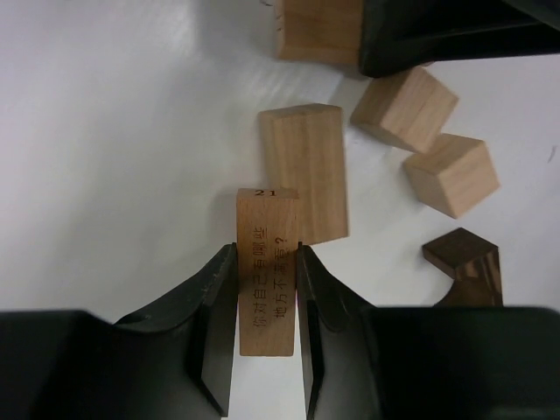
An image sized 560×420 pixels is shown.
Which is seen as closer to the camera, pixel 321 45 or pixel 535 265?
pixel 321 45

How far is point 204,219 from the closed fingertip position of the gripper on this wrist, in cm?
4.0

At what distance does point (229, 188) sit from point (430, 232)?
0.413 ft

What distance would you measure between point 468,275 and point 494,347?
179mm

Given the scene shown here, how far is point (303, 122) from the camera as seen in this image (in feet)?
0.448

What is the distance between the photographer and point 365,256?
20.2cm

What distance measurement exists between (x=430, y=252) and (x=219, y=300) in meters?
0.151

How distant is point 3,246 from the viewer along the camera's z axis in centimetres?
14.9

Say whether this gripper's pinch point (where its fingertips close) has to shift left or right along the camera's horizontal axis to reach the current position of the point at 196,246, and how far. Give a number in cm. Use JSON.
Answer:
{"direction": "left", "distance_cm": 3.7}

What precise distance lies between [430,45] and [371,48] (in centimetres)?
2.2

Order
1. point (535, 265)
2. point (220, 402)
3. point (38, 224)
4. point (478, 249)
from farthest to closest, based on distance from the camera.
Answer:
1. point (535, 265)
2. point (478, 249)
3. point (38, 224)
4. point (220, 402)

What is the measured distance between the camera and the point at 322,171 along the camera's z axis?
14.5 cm

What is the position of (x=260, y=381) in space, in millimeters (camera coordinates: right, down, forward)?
(-14, 107, 213)

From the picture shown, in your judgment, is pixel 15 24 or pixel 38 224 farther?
pixel 38 224

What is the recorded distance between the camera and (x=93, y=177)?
14.9cm

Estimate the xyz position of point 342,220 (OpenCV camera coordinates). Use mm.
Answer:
(27, 4, 156)

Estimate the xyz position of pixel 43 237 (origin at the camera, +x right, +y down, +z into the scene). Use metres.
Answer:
(-0.108, 0.012, 0.152)

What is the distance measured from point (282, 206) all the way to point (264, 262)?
24 millimetres

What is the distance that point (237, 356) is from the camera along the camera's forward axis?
202mm

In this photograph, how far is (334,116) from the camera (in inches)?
5.48

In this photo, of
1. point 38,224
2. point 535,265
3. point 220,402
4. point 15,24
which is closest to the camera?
point 220,402

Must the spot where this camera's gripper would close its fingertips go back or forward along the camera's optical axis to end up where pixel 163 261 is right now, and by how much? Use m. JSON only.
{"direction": "forward", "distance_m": 0.021}

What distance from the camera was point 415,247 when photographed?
0.687ft

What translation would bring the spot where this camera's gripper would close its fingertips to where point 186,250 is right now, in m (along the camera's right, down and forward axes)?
(-0.042, 0.002, 0.023)

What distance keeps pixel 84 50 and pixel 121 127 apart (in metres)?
0.031

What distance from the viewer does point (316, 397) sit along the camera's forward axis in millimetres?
80

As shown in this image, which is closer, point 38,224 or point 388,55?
point 388,55
